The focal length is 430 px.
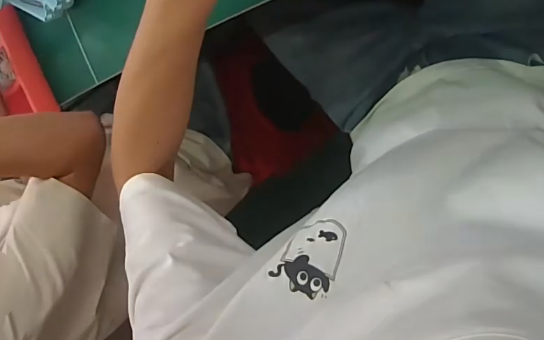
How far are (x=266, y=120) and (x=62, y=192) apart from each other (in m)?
0.51

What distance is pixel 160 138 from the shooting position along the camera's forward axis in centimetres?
35.7

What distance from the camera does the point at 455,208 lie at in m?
0.32

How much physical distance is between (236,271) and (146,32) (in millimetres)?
194

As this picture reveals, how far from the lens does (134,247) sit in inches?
13.25

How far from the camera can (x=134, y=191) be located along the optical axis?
0.36 metres

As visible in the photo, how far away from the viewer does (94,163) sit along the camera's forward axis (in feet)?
1.62

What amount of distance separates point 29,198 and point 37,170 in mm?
39

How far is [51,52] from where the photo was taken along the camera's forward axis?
553 millimetres

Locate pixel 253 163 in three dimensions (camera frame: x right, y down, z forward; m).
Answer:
(-0.037, -0.014, 0.861)

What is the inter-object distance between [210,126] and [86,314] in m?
0.39

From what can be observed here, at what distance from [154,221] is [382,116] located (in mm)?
313

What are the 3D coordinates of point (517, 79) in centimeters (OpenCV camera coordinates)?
(29.9, -9.9, 45.3)

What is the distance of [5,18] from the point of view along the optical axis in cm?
53.2

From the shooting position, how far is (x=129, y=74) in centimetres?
32.7

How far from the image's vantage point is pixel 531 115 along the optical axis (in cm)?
42.4

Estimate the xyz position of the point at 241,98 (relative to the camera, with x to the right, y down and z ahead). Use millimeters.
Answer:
(-65, -149, 896)
